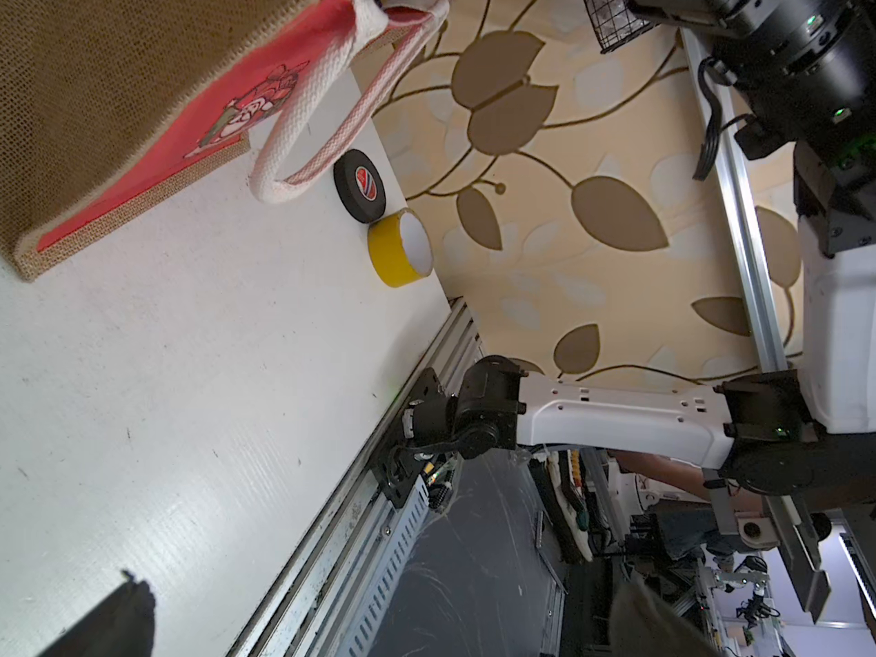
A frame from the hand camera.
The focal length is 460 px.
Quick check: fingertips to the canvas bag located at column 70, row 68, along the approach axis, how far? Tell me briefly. 18.4cm ahead.
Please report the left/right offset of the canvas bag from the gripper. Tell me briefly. It comes to 14.6cm left.
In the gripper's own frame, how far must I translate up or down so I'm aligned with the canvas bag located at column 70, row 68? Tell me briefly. Shift 9.9cm up.
